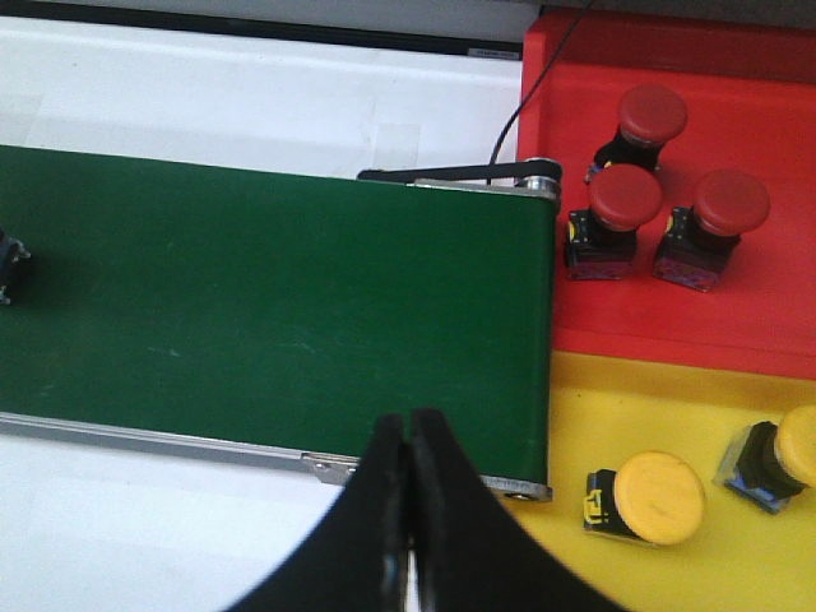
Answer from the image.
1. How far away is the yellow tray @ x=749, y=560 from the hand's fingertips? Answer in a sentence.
Measured from the fingertips, the yellow tray @ x=749, y=560 is 289 millimeters away.
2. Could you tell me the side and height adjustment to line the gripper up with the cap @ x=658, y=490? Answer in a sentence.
In the wrist camera view, aligning the jaws with the cap @ x=658, y=490 takes a move of 104 millimeters to the right and 101 millimeters down.
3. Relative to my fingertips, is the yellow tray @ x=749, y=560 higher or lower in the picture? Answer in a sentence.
The yellow tray @ x=749, y=560 is lower in the picture.
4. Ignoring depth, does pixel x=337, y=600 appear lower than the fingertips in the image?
Yes.
